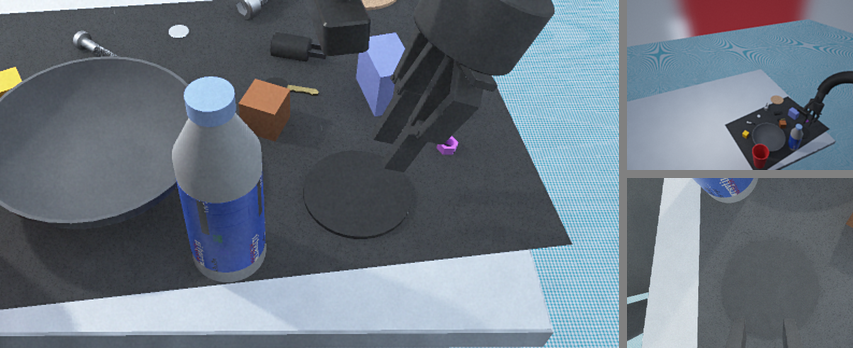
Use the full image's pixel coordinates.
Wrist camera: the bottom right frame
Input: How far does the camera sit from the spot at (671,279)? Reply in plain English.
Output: The distance from the camera to the spot at (671,279) is 19.1 cm.
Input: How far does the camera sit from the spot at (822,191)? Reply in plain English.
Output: The distance from the camera to the spot at (822,191) is 15.4 cm.
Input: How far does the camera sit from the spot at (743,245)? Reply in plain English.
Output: The distance from the camera to the spot at (743,245) is 17.2 cm.
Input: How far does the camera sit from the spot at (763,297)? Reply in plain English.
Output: The distance from the camera to the spot at (763,297) is 16.4 cm.
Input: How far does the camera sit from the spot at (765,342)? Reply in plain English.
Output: The distance from the camera to the spot at (765,342) is 16.8 cm.
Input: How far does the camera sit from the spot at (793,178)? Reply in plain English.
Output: The distance from the camera to the spot at (793,178) is 16.0 cm.
